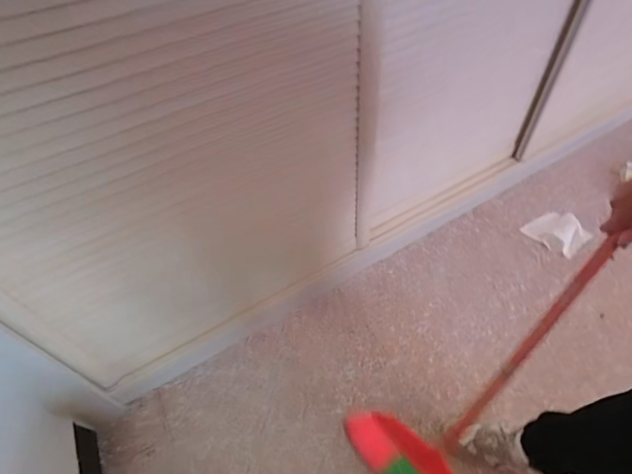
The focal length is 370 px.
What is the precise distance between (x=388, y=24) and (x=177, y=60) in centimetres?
44.2

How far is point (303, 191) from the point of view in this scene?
90.8 cm

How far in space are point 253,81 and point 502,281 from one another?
3.237ft

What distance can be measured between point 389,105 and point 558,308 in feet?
1.945

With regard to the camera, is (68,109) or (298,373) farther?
(298,373)

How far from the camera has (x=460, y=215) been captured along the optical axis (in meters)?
1.349

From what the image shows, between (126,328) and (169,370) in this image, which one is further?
(169,370)

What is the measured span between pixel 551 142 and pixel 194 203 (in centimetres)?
135.7

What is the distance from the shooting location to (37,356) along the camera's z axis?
0.704 m

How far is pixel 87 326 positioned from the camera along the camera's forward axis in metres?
0.759

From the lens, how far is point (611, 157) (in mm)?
1606

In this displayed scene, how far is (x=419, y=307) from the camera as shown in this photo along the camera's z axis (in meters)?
1.122

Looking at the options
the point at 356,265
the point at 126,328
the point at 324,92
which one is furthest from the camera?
the point at 356,265

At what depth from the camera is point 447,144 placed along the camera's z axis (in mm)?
1193

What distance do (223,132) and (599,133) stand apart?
1647mm

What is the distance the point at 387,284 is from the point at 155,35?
92.2cm

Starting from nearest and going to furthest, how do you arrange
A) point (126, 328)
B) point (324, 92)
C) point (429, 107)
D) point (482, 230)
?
point (324, 92) → point (126, 328) → point (429, 107) → point (482, 230)

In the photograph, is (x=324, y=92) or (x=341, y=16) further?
(x=324, y=92)

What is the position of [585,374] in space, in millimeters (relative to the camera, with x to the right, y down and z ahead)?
(708, 362, 963)

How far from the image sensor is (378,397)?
954mm

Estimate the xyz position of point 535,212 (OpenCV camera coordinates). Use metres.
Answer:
(0.796, -0.089, 1.333)

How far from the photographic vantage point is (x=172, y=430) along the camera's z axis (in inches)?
36.49

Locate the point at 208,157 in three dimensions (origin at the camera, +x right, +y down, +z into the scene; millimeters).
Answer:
(-195, -145, 668)
